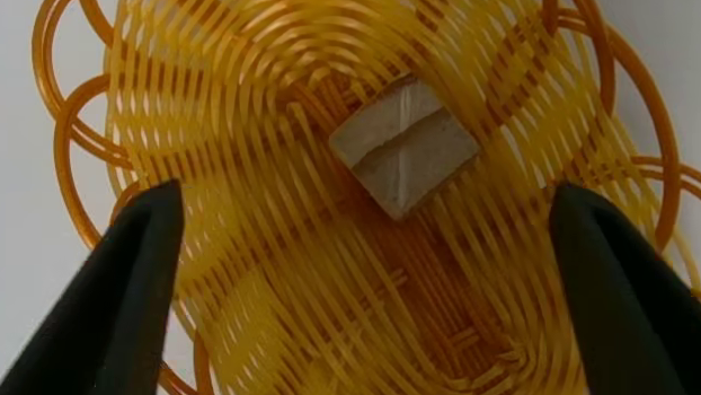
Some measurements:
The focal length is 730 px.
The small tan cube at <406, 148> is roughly 27 mm across.
